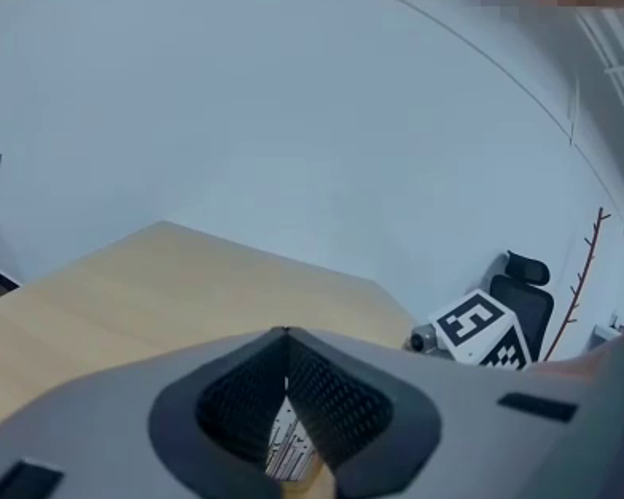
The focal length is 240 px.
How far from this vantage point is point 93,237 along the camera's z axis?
0.793m

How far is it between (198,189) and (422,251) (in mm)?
1022

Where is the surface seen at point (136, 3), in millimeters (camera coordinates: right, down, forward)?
(-709, -998, 507)

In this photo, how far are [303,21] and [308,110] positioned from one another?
389 millimetres

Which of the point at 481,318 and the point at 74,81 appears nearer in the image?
the point at 481,318

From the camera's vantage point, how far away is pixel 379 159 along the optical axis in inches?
36.72

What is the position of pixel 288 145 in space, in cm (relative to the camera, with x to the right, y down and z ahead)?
(-8.2, -39.4, 84.7)

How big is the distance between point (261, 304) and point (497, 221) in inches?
51.40

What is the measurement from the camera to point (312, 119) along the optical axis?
32.80 inches

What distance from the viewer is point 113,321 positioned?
304 mm

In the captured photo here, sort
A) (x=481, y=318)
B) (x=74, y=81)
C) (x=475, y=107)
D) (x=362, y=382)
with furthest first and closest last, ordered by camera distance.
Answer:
(x=475, y=107), (x=74, y=81), (x=481, y=318), (x=362, y=382)

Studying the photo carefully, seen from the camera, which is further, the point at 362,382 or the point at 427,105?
the point at 427,105

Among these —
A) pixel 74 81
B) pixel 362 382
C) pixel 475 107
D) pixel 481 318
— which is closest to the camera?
pixel 362 382

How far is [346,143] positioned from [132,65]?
0.931 metres

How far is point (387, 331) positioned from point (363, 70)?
0.951 meters

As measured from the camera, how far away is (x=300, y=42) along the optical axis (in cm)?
72.3

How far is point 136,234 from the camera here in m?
0.616

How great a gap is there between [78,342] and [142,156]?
0.786 metres

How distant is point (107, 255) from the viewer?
45.4cm

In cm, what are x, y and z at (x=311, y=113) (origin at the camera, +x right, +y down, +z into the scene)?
(0.7, -51.7, 82.4)

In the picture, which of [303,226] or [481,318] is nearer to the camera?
[481,318]

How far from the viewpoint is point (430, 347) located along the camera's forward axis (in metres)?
0.227

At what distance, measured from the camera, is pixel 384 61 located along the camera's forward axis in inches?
31.78
